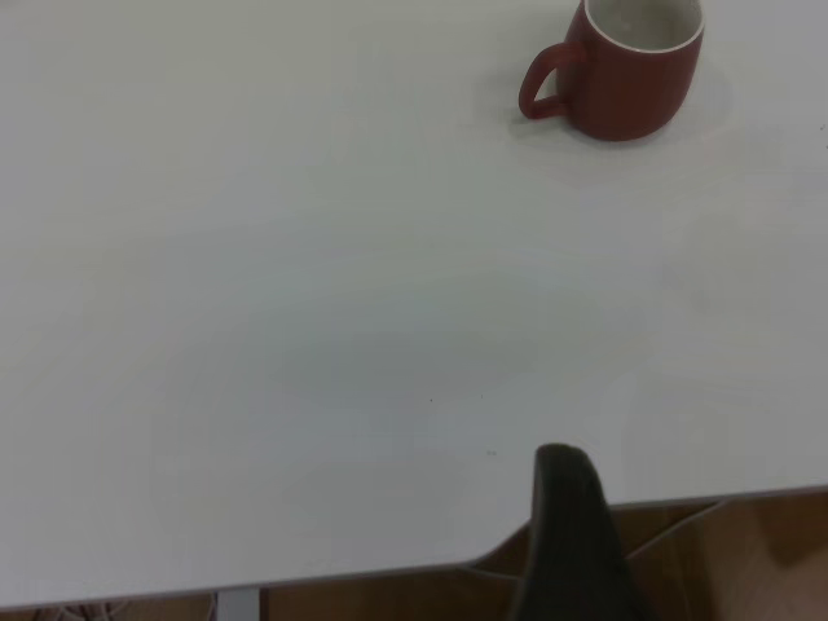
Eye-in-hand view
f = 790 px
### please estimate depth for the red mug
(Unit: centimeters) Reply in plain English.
Approximately 50.4 cm.

